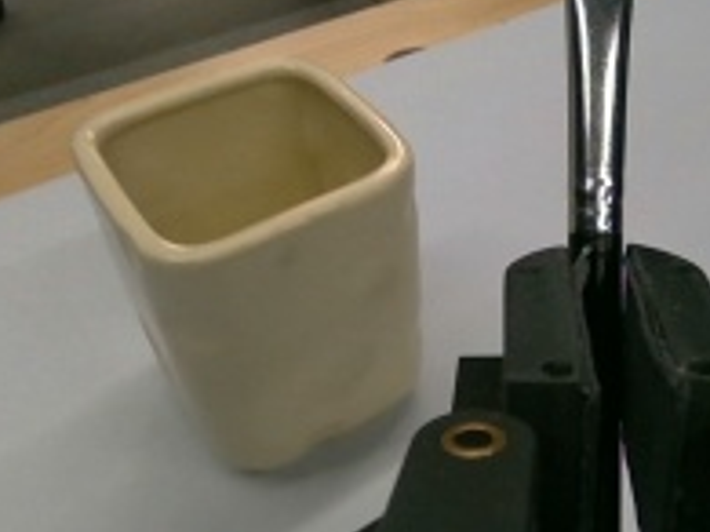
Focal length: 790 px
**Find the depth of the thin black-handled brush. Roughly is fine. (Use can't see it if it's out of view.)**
10 centimetres

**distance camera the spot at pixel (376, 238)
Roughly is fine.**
23 centimetres

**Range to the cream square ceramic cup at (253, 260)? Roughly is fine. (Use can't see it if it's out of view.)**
21 centimetres

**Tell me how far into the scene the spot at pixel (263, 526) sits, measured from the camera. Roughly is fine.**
27 centimetres

